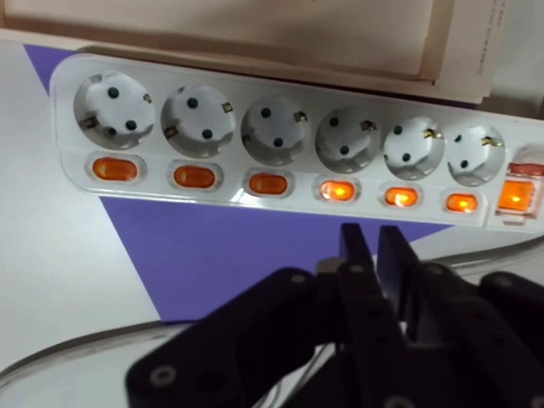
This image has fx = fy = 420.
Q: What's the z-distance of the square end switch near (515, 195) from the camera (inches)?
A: 10.4 in or so.
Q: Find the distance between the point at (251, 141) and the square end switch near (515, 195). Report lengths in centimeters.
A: roughly 17.6 cm
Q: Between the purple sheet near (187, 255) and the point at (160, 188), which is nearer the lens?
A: That's the point at (160, 188).
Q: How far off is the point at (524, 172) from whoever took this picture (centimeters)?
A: About 25.6 cm.
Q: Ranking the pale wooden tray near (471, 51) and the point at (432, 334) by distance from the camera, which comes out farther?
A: That's the pale wooden tray near (471, 51).
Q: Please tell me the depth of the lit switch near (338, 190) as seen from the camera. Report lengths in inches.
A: Maybe 9.7 in.
